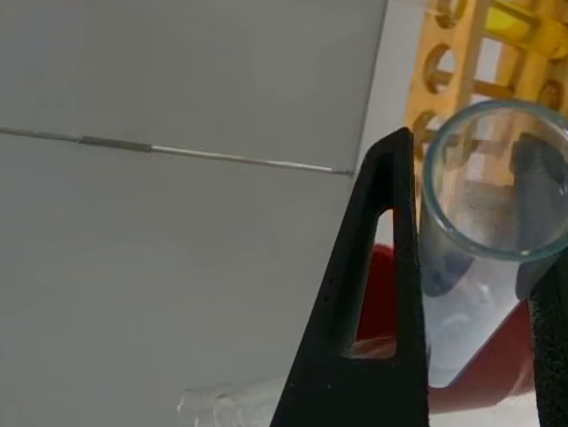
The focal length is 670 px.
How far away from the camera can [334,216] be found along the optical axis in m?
0.53

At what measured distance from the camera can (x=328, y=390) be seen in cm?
8.0

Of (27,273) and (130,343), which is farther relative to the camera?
(130,343)

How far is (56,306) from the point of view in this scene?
46.2cm

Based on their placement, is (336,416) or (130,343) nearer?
(336,416)

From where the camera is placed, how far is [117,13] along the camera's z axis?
1.407ft

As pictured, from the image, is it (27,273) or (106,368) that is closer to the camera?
(27,273)

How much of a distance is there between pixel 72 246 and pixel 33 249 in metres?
0.02

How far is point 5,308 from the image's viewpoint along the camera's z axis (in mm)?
450

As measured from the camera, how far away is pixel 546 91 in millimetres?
326

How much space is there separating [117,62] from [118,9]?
0.106 feet

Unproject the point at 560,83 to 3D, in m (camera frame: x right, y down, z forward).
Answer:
(0.140, -0.066, 0.317)

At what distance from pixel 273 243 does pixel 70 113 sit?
0.547 feet

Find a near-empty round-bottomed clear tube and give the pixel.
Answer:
(491, 244)

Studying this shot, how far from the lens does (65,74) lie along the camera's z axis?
1.401 ft

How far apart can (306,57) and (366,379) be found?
0.43m

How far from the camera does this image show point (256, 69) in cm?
47.3

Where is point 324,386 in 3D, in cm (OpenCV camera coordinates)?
(0.5, 2.0, 8.0)
